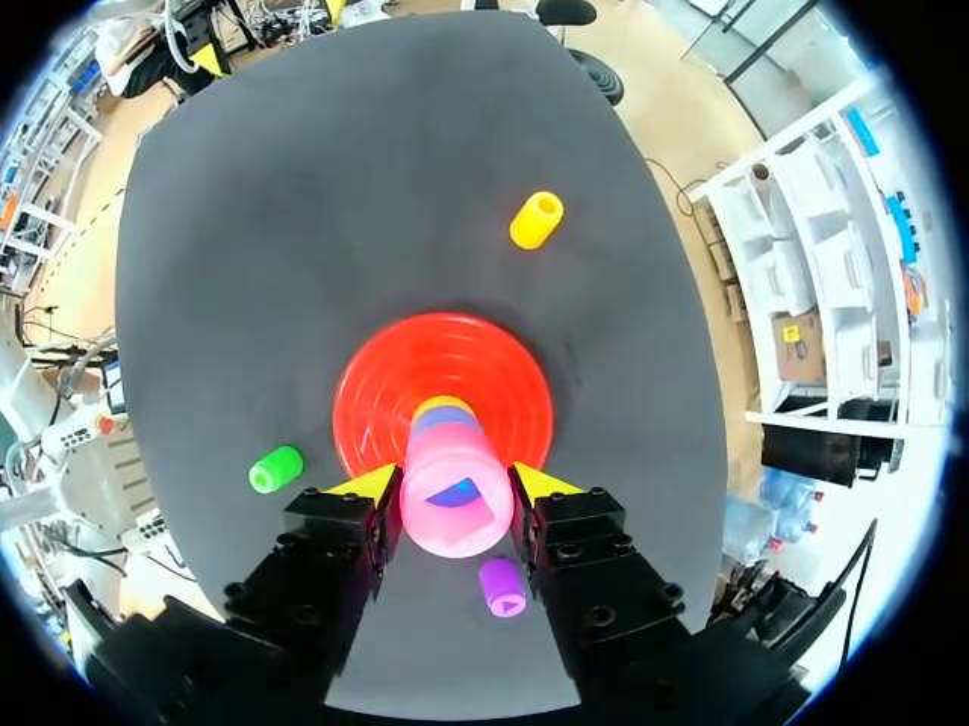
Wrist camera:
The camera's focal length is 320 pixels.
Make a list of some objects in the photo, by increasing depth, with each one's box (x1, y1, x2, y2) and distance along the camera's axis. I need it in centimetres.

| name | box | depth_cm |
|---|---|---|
| green cylinder | [248, 446, 304, 495] | 19.8 |
| yellow cylinder | [509, 191, 565, 250] | 21.5 |
| purple cylinder | [478, 558, 527, 619] | 22.0 |
| red plate | [333, 313, 553, 476] | 22.6 |
| cardboard box | [725, 284, 748, 324] | 104.5 |
| cardboard box | [709, 242, 736, 281] | 105.1 |
| cardboard box | [693, 204, 724, 245] | 106.7 |

